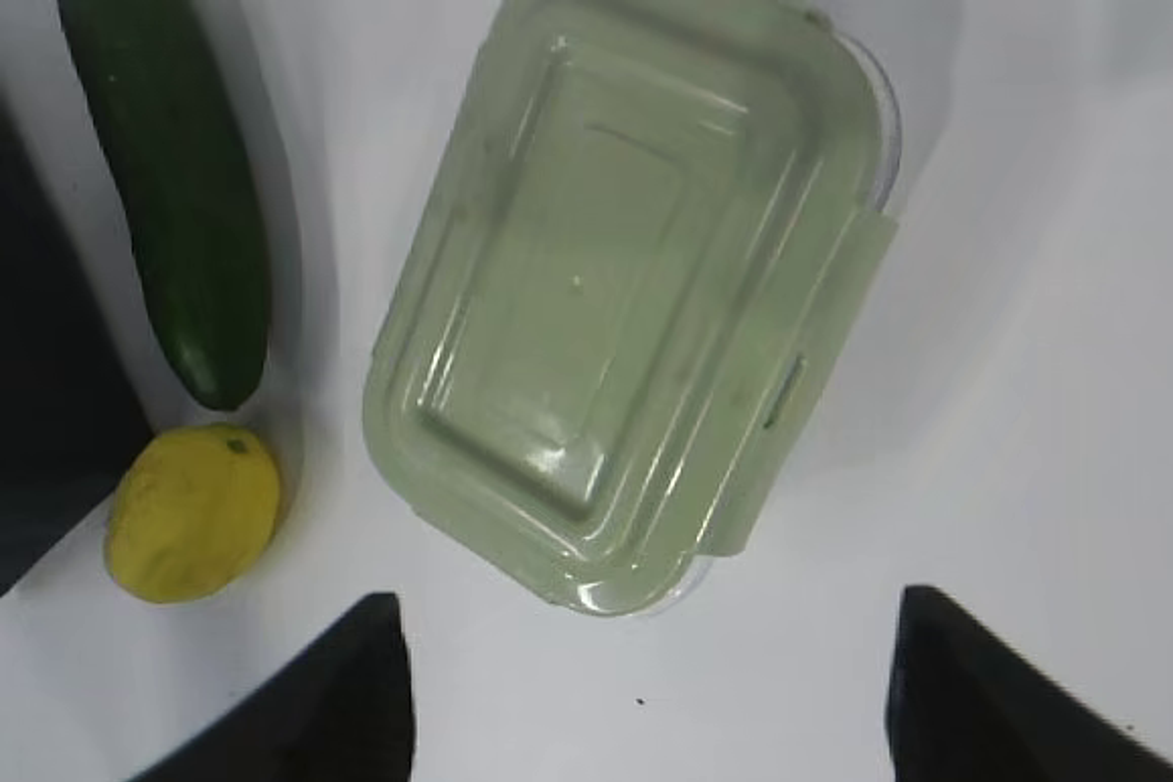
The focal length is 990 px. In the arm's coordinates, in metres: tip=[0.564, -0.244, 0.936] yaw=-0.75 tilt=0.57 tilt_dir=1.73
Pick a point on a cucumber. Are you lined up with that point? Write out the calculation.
Cucumber: pixel (142, 51)
Spot straight below the gripper: (896, 503)
Error right in the image ≈ -0.231 m
Error up in the image ≈ 0.133 m
Image right, in the arm's axes = (cos(yaw), sin(yaw)) = (cos(-0.75), sin(-0.75)) = (0.732, -0.682)
Image up, in the arm's axes = (-sin(yaw), cos(yaw)) = (0.682, 0.732)
Move = error right · image right + error up · image up = -0.231 · (0.732, -0.682) + 0.133 · (0.682, 0.732) = (-0.078, 0.255) m
Goal = tip + move = (0.564, -0.244) + (-0.078, 0.255) = (0.486, 0.011) m
Length of the move = √((-0.078)² + 0.255²) = 0.267 m
Lined up (within 0.02 m)? 0.267 ≥ 0.02, so no
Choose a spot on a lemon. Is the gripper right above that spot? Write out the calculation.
Lemon: pixel (195, 505)
Spot straight below the gripper: (896, 503)
Error right in the image ≈ -0.210 m
Error up in the image ≈ -0.008 m
Image right, in the arm's axes = (cos(yaw), sin(yaw)) = (cos(-0.75), sin(-0.75)) = (0.732, -0.682)
Image up, in the arm's axes = (-sin(yaw), cos(yaw)) = (0.682, 0.732)
Move = error right · image right + error up · image up = -0.210 · (0.732, -0.682) + (-0.008) · (0.682, 0.732) = (-0.159, 0.137) m
Goal = tip + move = (0.564, -0.244) + (-0.159, 0.137) = (0.405, -0.107) m
Length of the move = √((-0.159)² + 0.137²) = 0.210 m
Lined up (within 0.02 m)? 0.210 ≥ 0.02, so no
